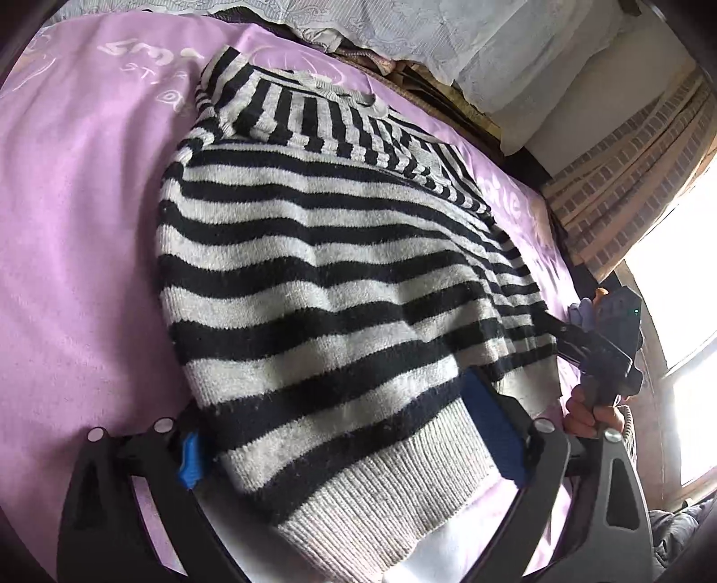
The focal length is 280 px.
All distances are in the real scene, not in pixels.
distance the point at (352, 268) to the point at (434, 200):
128 millimetres.
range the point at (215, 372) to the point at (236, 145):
140 millimetres.
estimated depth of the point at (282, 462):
84 millimetres.
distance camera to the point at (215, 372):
88 millimetres.
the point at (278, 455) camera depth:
85 millimetres.
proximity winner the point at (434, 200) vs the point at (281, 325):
The point at (281, 325).
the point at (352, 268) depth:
152 millimetres.
